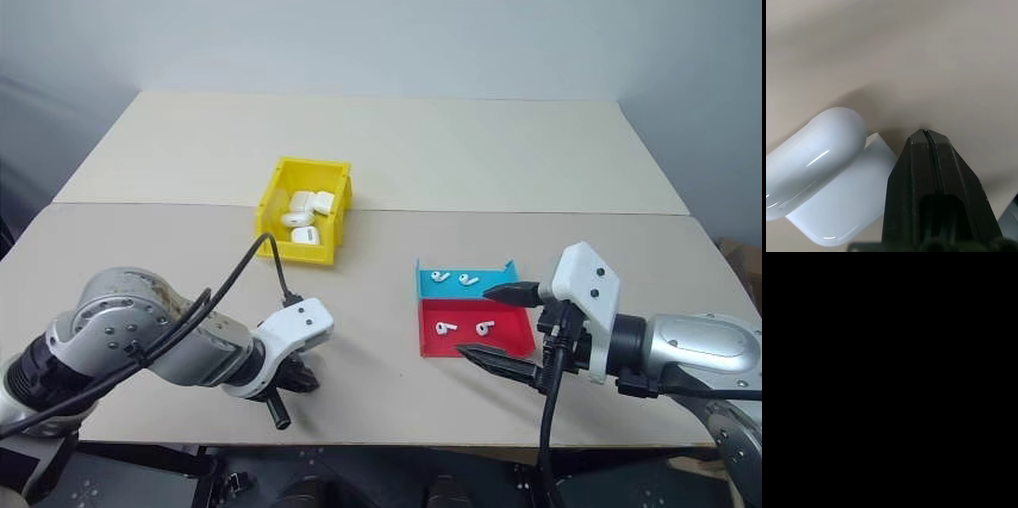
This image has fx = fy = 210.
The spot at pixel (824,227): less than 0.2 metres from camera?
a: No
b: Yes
b
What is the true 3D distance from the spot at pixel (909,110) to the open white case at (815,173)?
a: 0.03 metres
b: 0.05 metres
b
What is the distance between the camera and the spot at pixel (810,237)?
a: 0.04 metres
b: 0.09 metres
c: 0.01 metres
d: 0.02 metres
b
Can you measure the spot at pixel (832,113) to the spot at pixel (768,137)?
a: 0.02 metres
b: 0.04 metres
b
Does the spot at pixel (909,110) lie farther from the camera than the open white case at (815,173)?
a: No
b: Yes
b
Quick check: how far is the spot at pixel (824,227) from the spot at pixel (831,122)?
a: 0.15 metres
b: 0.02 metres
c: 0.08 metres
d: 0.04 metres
d
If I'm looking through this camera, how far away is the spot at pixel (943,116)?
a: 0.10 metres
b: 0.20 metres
a
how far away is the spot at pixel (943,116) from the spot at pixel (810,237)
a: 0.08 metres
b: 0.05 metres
a
